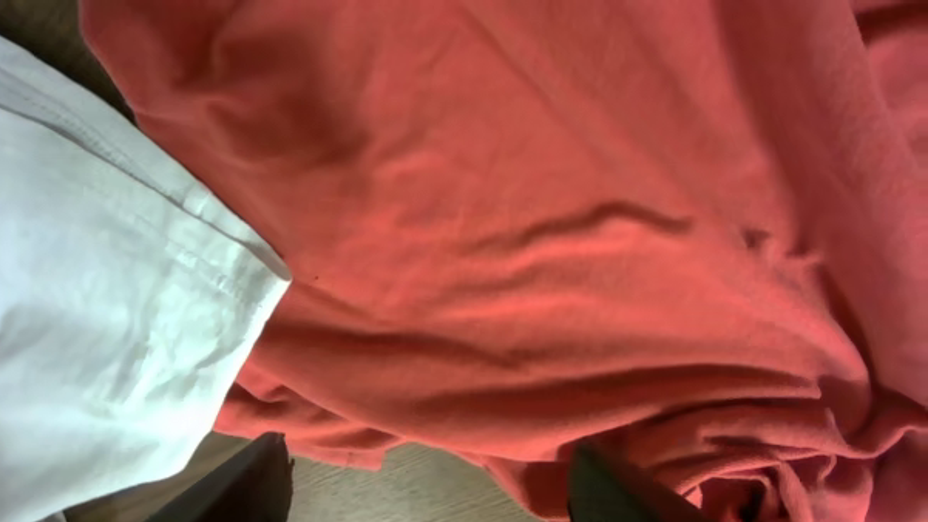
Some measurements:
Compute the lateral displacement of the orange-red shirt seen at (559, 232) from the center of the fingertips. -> right by 4.5 centimeters
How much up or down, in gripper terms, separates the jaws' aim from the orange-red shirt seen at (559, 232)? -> up by 1.3 centimeters
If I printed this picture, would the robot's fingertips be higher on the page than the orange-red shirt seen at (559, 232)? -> no
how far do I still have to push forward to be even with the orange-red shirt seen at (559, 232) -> 9.3 centimeters
